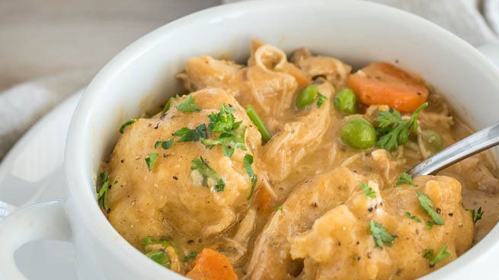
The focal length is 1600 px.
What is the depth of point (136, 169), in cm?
39.3
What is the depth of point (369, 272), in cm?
36.7
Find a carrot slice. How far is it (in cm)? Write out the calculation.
Location: (388, 87)
Endpoints: (350, 76), (427, 97)
Apparent size = √((427 - 350)² + (97 - 76)²) = 80 px
True size ≈ 2.1 cm
Depth = focal length × true size / apparent size = 1600 × 2.1 / 80 = 42.0 cm
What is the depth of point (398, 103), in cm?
42.3
